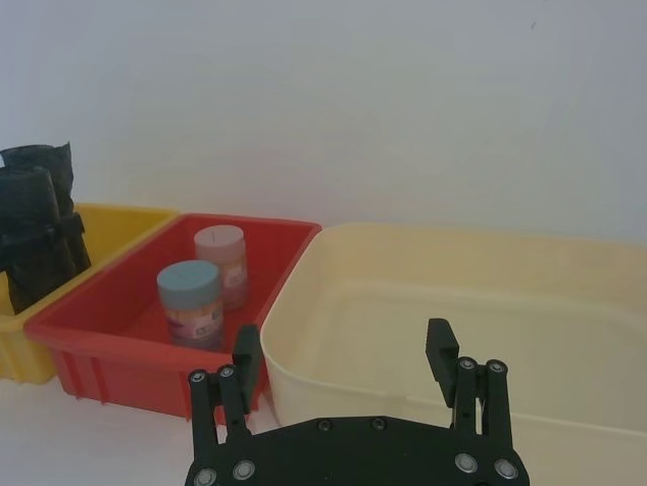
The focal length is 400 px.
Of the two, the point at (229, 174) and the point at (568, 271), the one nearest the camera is the point at (568, 271).
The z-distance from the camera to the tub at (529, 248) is 41.8 cm.
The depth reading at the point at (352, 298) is 44.3 cm.
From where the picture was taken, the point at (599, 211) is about 43.4 cm away.
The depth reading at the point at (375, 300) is 43.9 cm.
